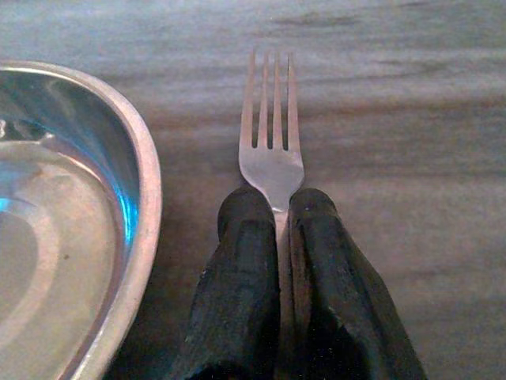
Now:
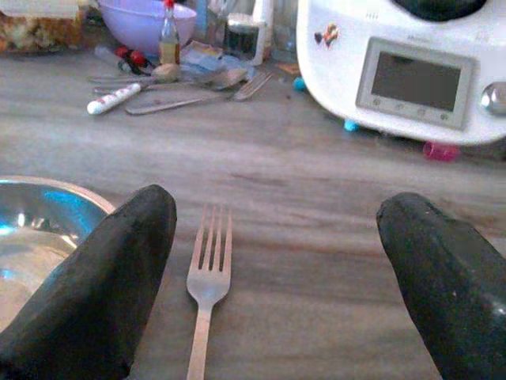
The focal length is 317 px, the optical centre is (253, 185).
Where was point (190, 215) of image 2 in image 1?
[224, 87]
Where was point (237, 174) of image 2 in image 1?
[283, 20]
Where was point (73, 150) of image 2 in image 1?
[54, 29]
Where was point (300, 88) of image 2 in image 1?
out of view
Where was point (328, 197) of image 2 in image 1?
[427, 28]
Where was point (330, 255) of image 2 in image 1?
[451, 111]
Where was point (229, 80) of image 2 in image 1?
out of view
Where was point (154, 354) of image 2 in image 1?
hidden
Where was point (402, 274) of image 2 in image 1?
on the gripper
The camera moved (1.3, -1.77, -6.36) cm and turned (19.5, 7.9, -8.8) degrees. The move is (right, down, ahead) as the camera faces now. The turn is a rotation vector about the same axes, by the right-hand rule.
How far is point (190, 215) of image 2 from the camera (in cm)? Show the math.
Match in image 1: (224, 87)
Lens distortion: small
With the camera's turn undone = (224, 87) rotated by (-19.5, -7.9, 8.8) degrees = (188, 190)
Disparity in y = 190 - 215 = -25 px
Pixels from centre = 190 - 185 = 5 px
Depth = (focal length · move down - pixels from centre · move ahead) / disparity = (317 · (-1.77) - 5 · (-6.36)) / (-25) = (-561.09 - (-31.8)) / (-25) = -529.29 / (-25) = 21.2 cm
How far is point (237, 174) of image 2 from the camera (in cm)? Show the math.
Match in image 1: (283, 20)
Lens distortion: small
With the camera's turn undone = (283, 20) rotated by (-19.5, -7.9, 8.8) degrees = (253, 143)
Disparity in y = 143 - 174 = -31 px
Pixels from centre = 143 - 185 = -42 px
Depth = (focal length · move down - pixels from centre · move ahead) / disparity = (317 · (-1.77) - (-42) · (-6.36)) / (-31) = (-561.09 - 267.12) / (-31) = -828.21 / (-31) = 26.7 cm
